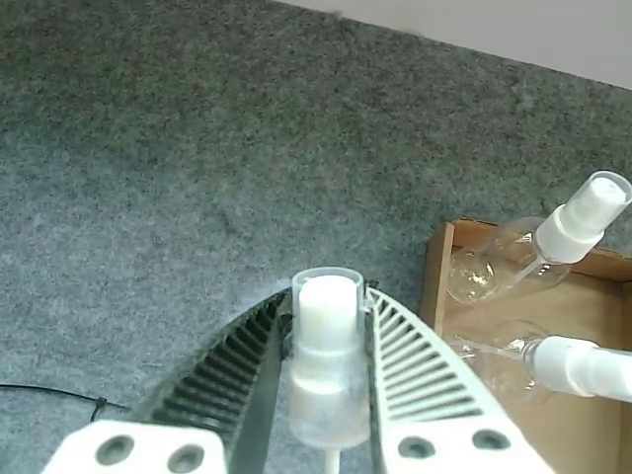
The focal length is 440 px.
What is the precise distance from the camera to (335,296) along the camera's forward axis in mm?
120

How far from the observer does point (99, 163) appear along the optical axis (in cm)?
30.9

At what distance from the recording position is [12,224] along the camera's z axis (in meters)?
0.29

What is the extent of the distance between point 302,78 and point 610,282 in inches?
10.53

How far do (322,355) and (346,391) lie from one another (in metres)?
0.01

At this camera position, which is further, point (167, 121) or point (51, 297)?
point (167, 121)

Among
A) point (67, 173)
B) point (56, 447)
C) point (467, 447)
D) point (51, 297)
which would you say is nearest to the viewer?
point (467, 447)

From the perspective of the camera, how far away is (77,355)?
27.6cm

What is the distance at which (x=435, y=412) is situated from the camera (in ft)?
0.28

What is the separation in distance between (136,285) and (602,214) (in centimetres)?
25.9

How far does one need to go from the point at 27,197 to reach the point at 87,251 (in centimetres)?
5.6

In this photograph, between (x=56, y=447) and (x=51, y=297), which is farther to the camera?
(x=51, y=297)

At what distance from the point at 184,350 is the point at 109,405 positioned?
53 millimetres

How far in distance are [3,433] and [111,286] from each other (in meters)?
0.10

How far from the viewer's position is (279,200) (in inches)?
12.30

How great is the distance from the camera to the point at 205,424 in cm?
8.5

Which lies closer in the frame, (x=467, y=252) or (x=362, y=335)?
(x=362, y=335)

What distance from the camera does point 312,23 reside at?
0.35 metres

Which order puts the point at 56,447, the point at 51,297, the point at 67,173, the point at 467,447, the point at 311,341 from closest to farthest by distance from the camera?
the point at 467,447 < the point at 311,341 < the point at 56,447 < the point at 51,297 < the point at 67,173

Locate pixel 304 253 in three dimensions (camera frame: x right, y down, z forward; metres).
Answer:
(-0.008, 0.011, 0.304)

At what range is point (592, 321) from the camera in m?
0.31

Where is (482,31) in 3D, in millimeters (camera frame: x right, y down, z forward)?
(127, -158, 342)

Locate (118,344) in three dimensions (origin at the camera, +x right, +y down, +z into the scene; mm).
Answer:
(-123, 67, 279)
